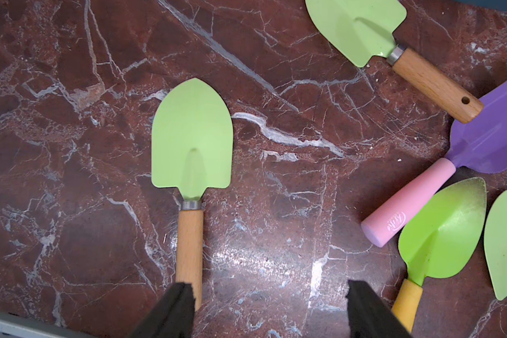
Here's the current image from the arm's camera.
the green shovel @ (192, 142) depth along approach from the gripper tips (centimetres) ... 16.4
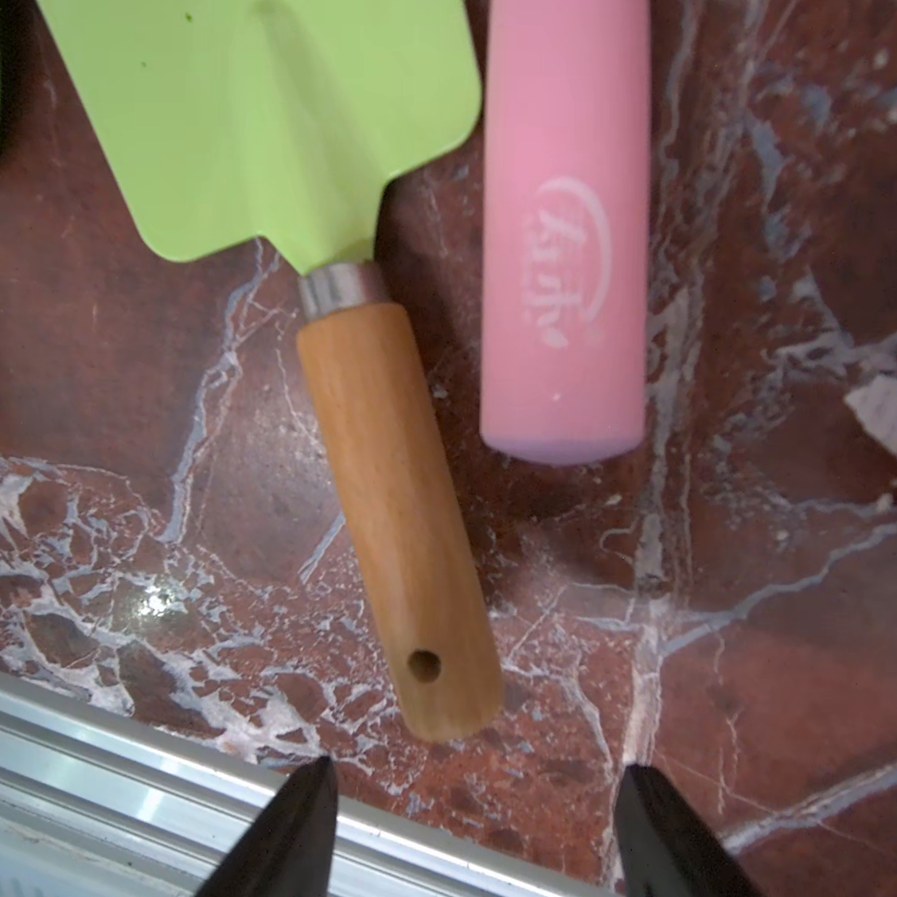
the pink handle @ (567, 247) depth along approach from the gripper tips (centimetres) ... 1.4
